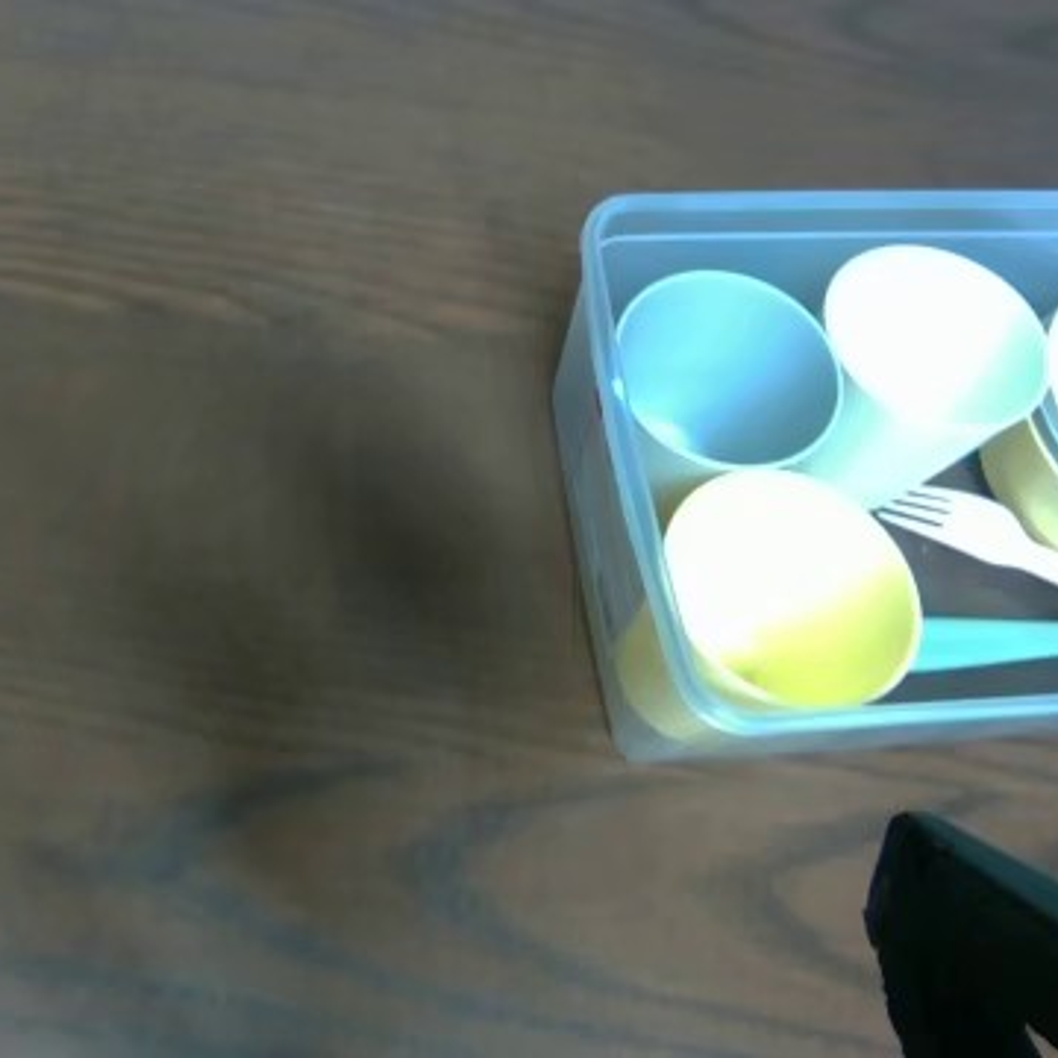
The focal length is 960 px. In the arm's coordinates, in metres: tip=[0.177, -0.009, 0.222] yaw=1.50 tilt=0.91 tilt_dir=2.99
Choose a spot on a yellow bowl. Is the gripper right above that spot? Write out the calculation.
Yellow bowl: at (786, 562)
Where the gripper would land: (320, 954)
Gap right in the image ~ 0.140 m
Gap up in the image ~ 0.113 m
Image right, in the arm's axes = (cos(yaw), sin(yaw)) = (cos(1.50), sin(1.50)) = (0.071, 0.997)
Image up, in the arm's axes = (-sin(yaw), cos(yaw)) = (-0.997, 0.071)
Move = gap right * image right + gap up * image up = 0.140 * (0.071, 0.997) + 0.113 * (-0.997, 0.071) = (-0.103, 0.148) m
Target = tip + move = (0.177, -0.009) + (-0.103, 0.148) = (0.074, 0.139) m
Distance to move = sqrt((-0.103)**2 + 0.148**2) = 0.180 m
Lined up (within 0.02 m)? 0.180 >= 0.02, so no
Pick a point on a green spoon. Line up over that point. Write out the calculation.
Green spoon: at (962, 642)
Where the gripper would land: (320, 954)
Gap right in the image ~ 0.243 m
Gap up in the image ~ 0.111 m
Image right, in the arm's axes = (cos(yaw), sin(yaw)) = (cos(1.50), sin(1.50)) = (0.071, 0.997)
Image up, in the arm's axes = (-sin(yaw), cos(yaw)) = (-0.997, 0.071)
Move = gap right * image right + gap up * image up = 0.243 * (0.071, 0.997) + 0.111 * (-0.997, 0.071) = (-0.093, 0.250) m
Target = tip + move = (0.177, -0.009) + (-0.093, 0.250) = (0.084, 0.241) m
Distance to move = sqrt((-0.093)**2 + 0.250**2) = 0.267 m
Lined up before moving (within 0.02 m)? 0.267 >= 0.02, so no
